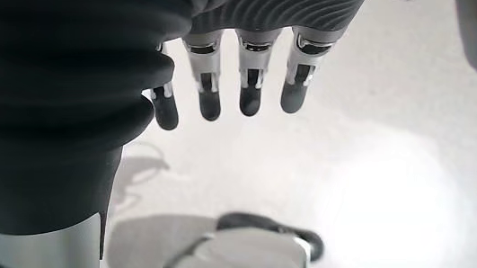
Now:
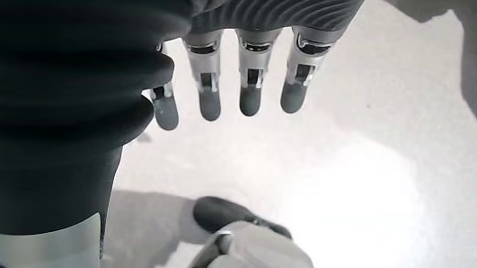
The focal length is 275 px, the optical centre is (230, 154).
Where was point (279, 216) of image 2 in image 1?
[307, 221]
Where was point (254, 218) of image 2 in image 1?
[278, 227]
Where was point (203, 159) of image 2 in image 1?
[216, 177]
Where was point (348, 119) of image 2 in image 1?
[354, 109]
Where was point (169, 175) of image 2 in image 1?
[185, 199]
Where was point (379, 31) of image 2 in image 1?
[368, 17]
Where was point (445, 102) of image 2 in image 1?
[452, 72]
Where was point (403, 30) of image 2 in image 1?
[392, 10]
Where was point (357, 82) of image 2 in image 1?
[356, 71]
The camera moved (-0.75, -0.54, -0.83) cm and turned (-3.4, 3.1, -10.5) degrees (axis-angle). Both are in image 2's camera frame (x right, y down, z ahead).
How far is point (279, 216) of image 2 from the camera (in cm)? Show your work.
Same point in image 1: (307, 221)
Lens distortion: small
Without the rotation = (307, 221) rotated by (3.4, -3.1, 10.5) degrees = (279, 214)
Parallax in y = 214 − 216 = -2 px, too small to triangulate
Estimated depth ≈ 50.9 cm
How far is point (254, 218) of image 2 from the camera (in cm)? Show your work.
Same point in image 1: (278, 227)
Lens distortion: small
Without the rotation = (278, 227) rotated by (3.4, -3.1, 10.5) degrees = (250, 215)
Parallax in x = 250 − 254 = -4 px, too small to triangulate
Estimated depth ≈ 49.9 cm
